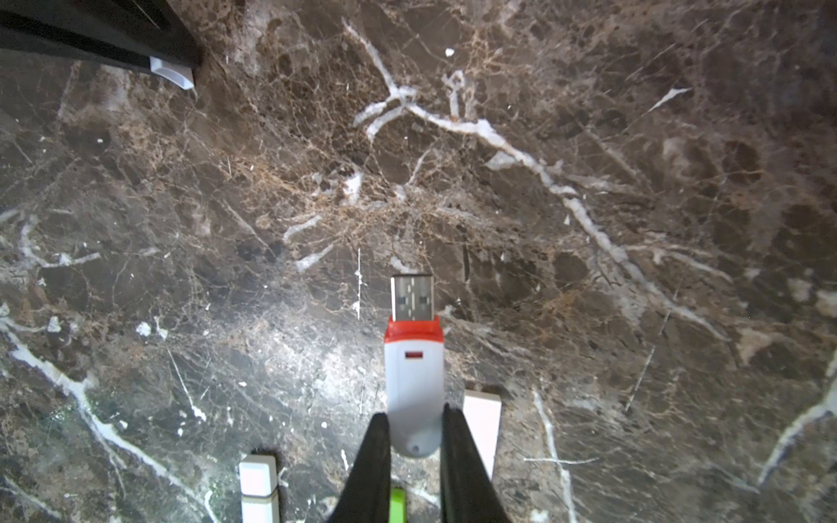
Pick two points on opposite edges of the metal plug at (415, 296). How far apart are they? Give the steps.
True span: about 1.2 cm
Edges: (392, 298), (432, 296)
Apparent span = sqrt((432 - 392)^2 + (298 - 296)^2) = 40 px
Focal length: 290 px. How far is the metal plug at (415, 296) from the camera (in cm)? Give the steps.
Distance from the camera = focal length * true span / apparent span = 290 * 1.2 / 40 = 8.7 cm
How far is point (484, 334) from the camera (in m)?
0.147
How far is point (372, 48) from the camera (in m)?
0.147
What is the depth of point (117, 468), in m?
0.179
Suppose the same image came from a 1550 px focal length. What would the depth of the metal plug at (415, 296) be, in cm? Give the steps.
Distance from the camera = focal length * true span / apparent span = 1550 * 1.2 / 40 = 46.5 cm
